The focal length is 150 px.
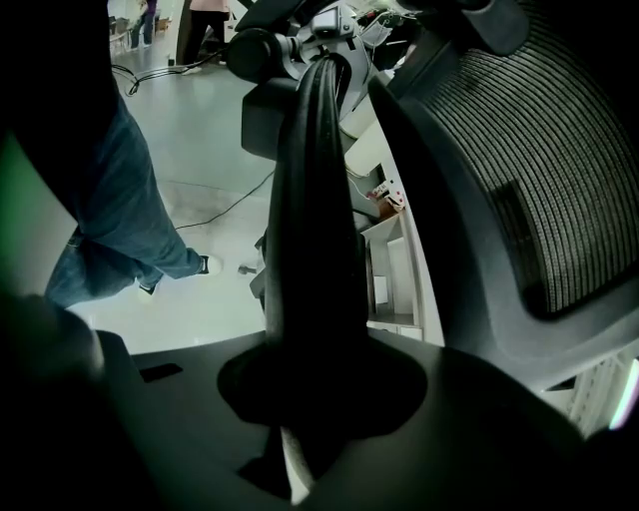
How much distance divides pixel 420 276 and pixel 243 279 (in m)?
1.018

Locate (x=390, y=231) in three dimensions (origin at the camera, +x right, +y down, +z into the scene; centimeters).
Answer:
(48.6, -15.4, 101.3)

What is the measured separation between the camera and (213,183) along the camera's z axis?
0.724 meters

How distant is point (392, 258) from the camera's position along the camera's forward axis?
1100 mm

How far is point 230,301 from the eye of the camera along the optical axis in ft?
2.718

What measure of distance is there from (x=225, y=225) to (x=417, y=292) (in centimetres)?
123.4

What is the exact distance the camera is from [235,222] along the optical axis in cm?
96.6

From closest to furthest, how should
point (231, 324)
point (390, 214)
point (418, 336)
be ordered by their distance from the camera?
point (418, 336) < point (231, 324) < point (390, 214)

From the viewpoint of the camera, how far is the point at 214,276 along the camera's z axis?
0.823m

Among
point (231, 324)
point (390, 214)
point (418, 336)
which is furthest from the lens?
point (390, 214)

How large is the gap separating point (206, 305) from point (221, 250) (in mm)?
367

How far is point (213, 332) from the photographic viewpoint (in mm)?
727

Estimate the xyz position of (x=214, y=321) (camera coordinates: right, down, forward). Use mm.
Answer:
(-655, 419, 749)

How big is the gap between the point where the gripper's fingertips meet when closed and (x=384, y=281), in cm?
110.2

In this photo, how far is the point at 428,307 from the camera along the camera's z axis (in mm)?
581

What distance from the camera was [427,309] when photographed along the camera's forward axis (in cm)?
58.3

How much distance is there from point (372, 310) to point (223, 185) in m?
1.312

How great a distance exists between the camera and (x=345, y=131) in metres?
1.293

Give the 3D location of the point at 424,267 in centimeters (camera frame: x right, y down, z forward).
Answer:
(48.1, 7.2, 62.8)

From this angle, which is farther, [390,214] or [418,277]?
[390,214]

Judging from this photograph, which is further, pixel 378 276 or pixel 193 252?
pixel 378 276

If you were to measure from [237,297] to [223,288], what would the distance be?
0.343ft

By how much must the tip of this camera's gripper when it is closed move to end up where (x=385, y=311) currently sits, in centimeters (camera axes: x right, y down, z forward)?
(47.7, 38.7, 92.2)

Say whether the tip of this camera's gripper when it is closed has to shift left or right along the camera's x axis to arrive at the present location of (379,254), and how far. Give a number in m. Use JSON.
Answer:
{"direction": "right", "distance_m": 0.455}

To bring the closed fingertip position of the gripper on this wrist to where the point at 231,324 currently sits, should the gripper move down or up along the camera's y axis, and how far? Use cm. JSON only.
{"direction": "down", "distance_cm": 39.1}

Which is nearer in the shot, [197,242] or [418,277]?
[418,277]

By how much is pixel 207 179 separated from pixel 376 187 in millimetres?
1355
